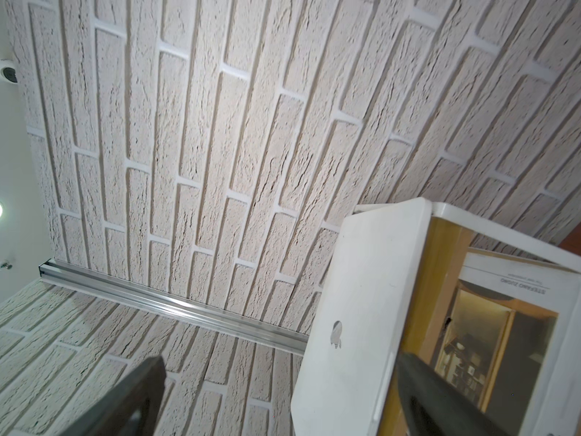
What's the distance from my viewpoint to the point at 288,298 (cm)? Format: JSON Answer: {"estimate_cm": 56.3}
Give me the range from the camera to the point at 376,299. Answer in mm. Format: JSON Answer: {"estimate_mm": 244}
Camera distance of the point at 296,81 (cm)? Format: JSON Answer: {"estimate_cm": 38.8}
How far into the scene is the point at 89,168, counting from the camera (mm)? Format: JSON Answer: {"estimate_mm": 445}
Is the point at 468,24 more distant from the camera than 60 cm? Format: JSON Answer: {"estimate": false}
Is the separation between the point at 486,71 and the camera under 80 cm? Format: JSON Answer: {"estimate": true}
